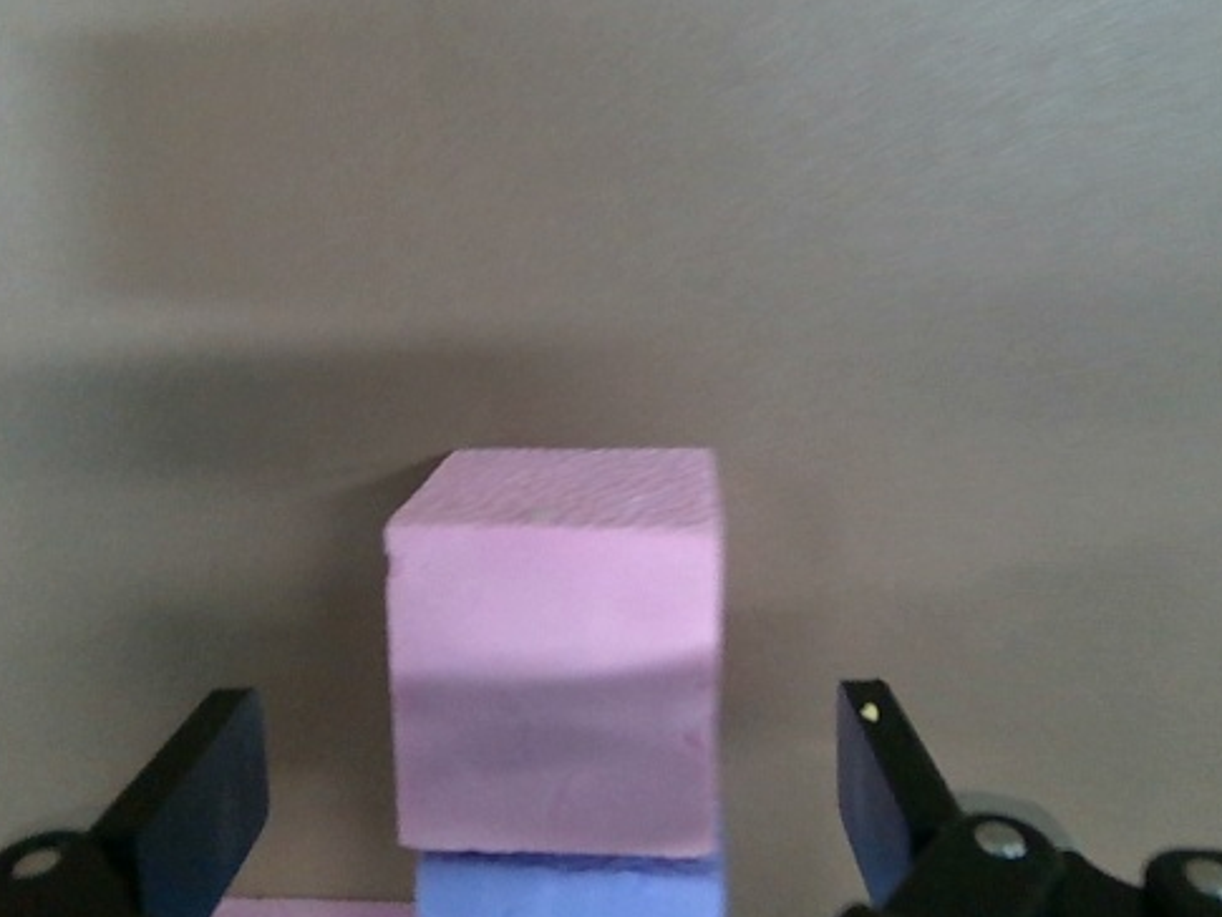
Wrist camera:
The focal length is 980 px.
### How far is the blue block seen at <474, 898> from the pink block seen at <553, 575> (centimeters)? Round it.
6

### real length of the pink block seen at <553, 575> (centimeters)? Round it.
8

### Let me know whether the pink block seen at <553, 575> exceeds 13 cm in width. Write 1 for yes and 0 for no.
0

### How much distance separates the camera from the pink block seen at <553, 575> (centimeters)? Round it.
16

